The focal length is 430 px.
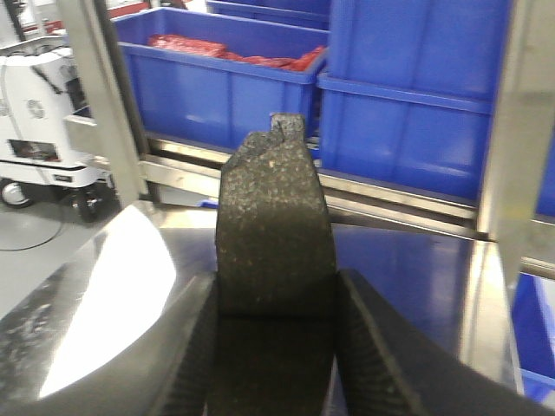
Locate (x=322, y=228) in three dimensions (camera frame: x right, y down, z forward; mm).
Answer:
(12, 9, 111)

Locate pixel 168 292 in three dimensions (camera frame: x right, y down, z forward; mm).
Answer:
(-143, 131, 575)

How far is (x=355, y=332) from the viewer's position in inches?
3.67

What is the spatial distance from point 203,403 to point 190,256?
1.840 feet

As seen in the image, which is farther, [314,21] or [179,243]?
[314,21]

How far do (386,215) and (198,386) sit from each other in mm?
634

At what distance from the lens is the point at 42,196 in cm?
247.2

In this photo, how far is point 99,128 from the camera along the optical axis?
761 millimetres

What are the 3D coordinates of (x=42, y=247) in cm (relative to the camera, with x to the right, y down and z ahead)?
(-117.0, 26.7, 217.3)

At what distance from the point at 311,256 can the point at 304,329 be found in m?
0.020

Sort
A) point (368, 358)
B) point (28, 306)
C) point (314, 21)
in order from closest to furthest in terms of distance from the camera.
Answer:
point (368, 358), point (28, 306), point (314, 21)

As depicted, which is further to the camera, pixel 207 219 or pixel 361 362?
pixel 207 219

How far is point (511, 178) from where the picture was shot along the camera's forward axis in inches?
22.36

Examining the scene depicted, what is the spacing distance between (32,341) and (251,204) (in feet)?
1.707

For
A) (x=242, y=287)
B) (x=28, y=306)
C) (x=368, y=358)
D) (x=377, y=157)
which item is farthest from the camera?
(x=377, y=157)

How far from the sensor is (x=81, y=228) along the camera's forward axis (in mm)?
2292

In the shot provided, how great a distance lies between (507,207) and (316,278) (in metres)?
0.568

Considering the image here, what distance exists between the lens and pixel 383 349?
0.077 meters

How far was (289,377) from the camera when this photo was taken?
116mm

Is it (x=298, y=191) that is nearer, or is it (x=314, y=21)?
(x=298, y=191)

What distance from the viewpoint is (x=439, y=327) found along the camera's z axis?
0.495 m

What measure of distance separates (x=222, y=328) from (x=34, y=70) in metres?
2.107

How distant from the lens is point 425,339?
0.083 meters
